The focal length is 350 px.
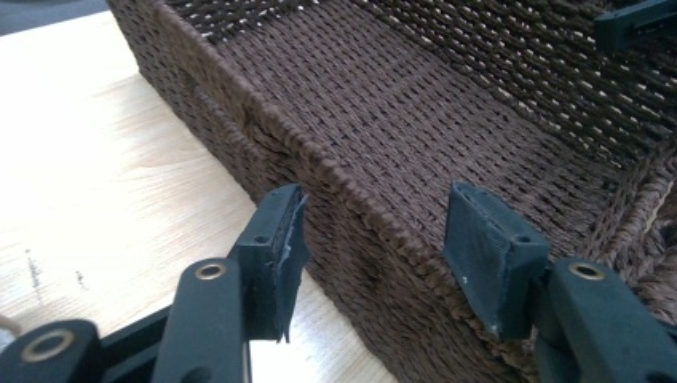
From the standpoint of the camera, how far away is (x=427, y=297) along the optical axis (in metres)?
0.099

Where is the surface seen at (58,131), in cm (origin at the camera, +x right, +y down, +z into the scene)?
(-22.3, -4.8, 27.3)

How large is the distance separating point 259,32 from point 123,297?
0.897ft

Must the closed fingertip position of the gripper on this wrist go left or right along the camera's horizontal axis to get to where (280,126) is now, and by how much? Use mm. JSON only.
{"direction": "left", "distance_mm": 32}

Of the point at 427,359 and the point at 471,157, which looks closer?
the point at 427,359

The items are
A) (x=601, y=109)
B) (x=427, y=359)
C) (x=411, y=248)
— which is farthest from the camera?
(x=601, y=109)

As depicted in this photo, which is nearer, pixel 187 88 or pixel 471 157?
pixel 187 88

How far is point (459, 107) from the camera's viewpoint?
0.306 meters

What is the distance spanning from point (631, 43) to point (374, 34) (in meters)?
0.219

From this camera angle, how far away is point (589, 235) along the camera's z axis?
0.224 metres

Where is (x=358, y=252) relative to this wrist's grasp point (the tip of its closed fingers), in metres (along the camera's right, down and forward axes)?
(-0.002, 0.017, 0.025)

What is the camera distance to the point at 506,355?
0.083 meters

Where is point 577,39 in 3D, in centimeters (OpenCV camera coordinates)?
(18.1, -11.6, 26.1)

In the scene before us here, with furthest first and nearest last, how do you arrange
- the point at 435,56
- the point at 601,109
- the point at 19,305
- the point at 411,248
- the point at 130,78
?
the point at 435,56
the point at 130,78
the point at 601,109
the point at 19,305
the point at 411,248

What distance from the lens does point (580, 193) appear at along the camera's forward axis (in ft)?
0.846

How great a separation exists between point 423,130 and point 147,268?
0.741 feet

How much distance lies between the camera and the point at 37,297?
19.9 centimetres

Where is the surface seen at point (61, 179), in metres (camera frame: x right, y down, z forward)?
(-0.200, -0.009, 0.247)

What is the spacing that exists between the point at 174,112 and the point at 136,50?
0.059 metres

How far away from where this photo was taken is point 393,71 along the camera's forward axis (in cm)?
33.0

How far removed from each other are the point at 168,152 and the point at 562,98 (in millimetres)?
321

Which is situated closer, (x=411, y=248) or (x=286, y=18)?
(x=411, y=248)

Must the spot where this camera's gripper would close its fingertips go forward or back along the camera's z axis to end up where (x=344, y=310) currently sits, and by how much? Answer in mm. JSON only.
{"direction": "forward", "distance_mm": 85}

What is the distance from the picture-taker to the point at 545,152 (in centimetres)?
28.1

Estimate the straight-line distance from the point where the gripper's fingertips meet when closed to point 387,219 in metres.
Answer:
0.018

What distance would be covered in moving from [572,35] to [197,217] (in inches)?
12.17

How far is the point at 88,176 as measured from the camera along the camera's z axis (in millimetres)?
251
